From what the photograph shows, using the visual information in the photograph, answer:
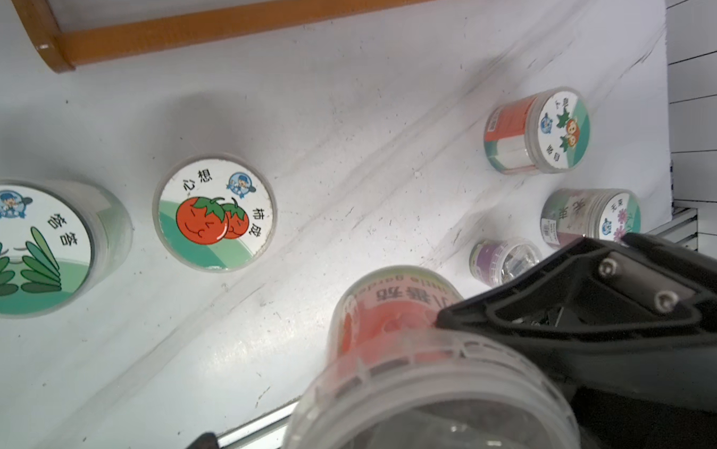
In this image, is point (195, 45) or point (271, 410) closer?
point (195, 45)

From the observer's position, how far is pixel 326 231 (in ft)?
1.266

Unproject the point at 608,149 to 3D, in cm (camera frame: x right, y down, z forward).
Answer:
(36.8, -10.2, 50.4)

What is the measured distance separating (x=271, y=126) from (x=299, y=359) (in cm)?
23.0

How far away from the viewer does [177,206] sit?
263 millimetres

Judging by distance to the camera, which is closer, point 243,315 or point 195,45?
point 195,45

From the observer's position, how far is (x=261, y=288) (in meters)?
0.371

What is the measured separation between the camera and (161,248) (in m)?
0.339

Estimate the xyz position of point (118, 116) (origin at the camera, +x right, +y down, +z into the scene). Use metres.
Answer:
(-0.197, -0.083, 0.318)

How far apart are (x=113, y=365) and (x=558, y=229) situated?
50.1cm

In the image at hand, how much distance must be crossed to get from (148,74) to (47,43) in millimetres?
65

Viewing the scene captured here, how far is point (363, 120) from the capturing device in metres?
0.384

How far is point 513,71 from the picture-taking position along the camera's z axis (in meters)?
0.436

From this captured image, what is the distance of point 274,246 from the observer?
370mm

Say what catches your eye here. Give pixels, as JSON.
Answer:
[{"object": "seed container", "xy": [409, 408]}]

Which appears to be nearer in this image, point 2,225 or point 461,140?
point 2,225

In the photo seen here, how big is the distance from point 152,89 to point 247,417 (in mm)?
309

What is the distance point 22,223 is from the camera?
0.776 ft
